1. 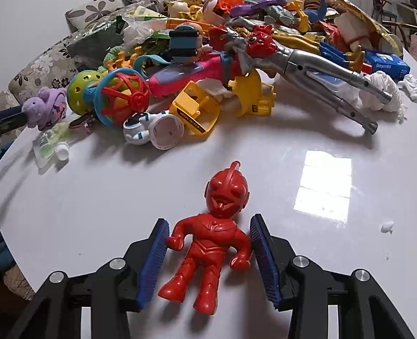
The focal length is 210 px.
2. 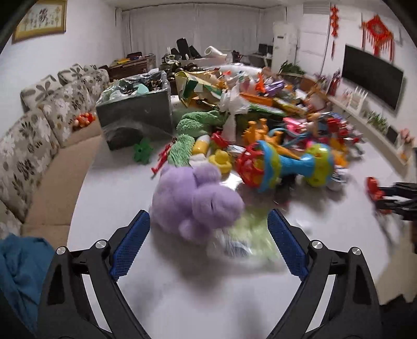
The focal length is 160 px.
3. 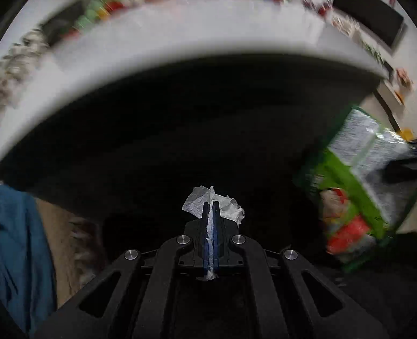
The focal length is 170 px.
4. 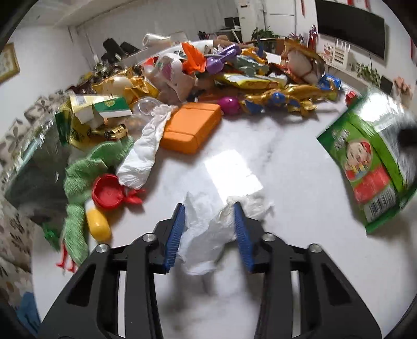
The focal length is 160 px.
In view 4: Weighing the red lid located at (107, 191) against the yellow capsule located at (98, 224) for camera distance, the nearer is the yellow capsule.
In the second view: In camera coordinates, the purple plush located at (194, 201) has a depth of 5 inches.
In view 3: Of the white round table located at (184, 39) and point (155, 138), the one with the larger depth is point (155, 138).
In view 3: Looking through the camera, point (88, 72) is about 3 inches away.
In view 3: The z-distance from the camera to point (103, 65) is 3 inches.
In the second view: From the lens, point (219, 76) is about 17 inches away.
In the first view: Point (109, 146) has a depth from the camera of 9 inches.
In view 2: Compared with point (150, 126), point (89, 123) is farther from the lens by 37 inches.
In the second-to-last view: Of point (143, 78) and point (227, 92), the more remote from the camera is point (227, 92).
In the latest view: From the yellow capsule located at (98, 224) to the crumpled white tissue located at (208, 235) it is 4 inches.
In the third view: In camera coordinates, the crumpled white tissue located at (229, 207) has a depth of 5 inches.
